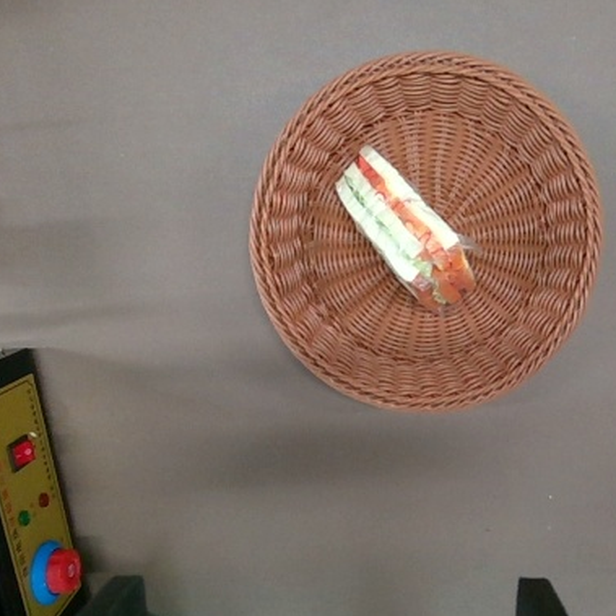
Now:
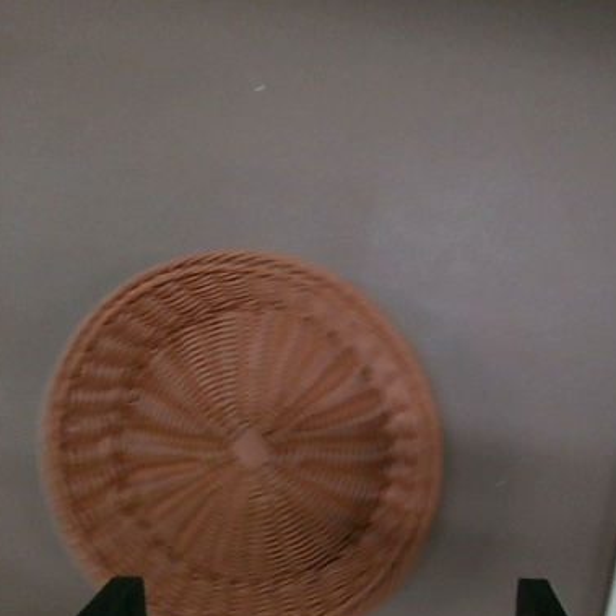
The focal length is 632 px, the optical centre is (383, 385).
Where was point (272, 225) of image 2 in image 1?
[402, 32]
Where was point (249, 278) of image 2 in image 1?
[404, 83]
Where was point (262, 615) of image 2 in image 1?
[467, 377]
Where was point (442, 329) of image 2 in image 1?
[570, 100]
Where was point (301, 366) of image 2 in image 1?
[455, 159]
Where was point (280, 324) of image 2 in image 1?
[430, 124]
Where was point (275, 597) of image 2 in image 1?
[471, 363]
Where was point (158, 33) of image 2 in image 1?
out of view
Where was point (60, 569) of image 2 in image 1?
[272, 390]
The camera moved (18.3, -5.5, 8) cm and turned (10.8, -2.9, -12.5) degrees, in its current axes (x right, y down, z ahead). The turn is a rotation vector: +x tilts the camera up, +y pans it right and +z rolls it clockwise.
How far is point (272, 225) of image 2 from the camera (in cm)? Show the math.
Same point in image 1: (402, 32)
Lens distortion: small
Corrected for the turn = (402, 32) rotated by (-10.8, 2.9, 12.5) degrees = (489, 187)
Parallax in x = 489 - 272 = 217 px
Pixels from centre = 489 - 383 = 106 px
Depth = (focal length · move right - pixels from centre · move ahead) / parallax = (632 · 18.3 - 106 · 8) / 217 = (11565.6 - 848) / 217 = 10717.6 / 217 = 49.4 cm
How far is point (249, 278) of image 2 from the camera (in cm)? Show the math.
Same point in image 1: (404, 83)
Lens distortion: small
Corrected for the turn = (404, 83) rotated by (-10.8, 2.9, 12.5) degrees = (482, 231)
Parallax in x = 482 - 249 = 233 px
Pixels from centre = 482 - 383 = 99 px
Depth = (focal length · move right - pixels from centre · move ahead) / parallax = (632 · 18.3 - 99 · 8) / 233 = (11565.6 - 792) / 233 = 10773.6 / 233 = 46.2 cm
